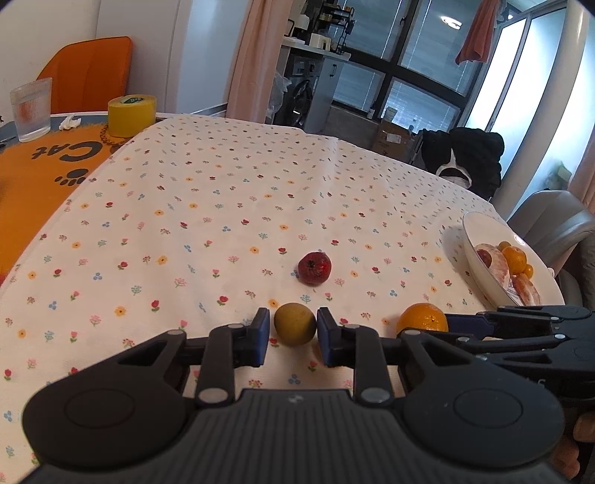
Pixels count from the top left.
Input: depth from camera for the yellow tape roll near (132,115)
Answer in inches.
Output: roughly 12.4 in
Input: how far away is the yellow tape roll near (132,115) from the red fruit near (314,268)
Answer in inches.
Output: roughly 13.5 in
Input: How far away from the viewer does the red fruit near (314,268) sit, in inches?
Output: roughly 8.0 in
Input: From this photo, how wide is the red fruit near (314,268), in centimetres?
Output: roughly 2.8 cm
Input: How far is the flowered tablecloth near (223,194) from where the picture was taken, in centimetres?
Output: roughly 27.2 cm
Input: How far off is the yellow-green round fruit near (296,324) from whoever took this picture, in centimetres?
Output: roughly 14.5 cm
